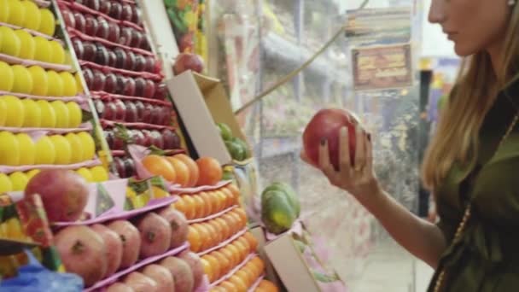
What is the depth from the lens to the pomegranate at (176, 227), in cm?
182.8
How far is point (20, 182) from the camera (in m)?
1.774
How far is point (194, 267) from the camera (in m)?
1.882
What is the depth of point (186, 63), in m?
3.268
